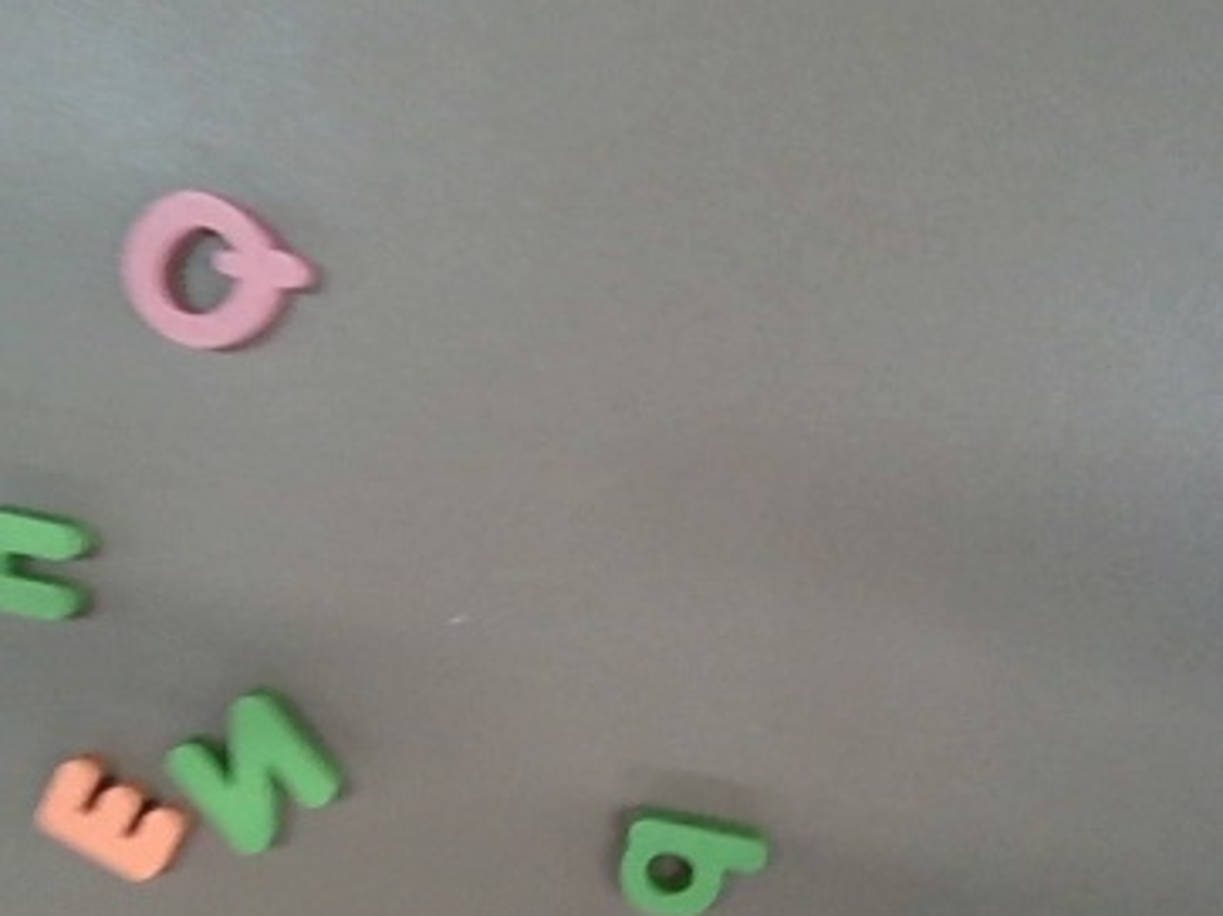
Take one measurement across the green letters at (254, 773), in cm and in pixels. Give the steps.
Physical size ~ 3.3 cm
Endpoints: (204, 812), (311, 730)
Size in the image = sqrt((311 - 204)**2 + (812 - 730)**2) = 135 px
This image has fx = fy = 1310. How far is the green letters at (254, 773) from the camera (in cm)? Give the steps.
Distance = focal length * physical size / size in the image = 1310 * 3.3 / 135 = 32.0 cm
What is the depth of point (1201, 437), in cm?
28.7
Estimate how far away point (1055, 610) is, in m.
0.298
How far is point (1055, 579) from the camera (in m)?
0.296
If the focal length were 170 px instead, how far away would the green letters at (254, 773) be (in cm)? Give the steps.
Distance = focal length * physical size / size in the image = 170 * 3.3 / 135 = 4.2 cm
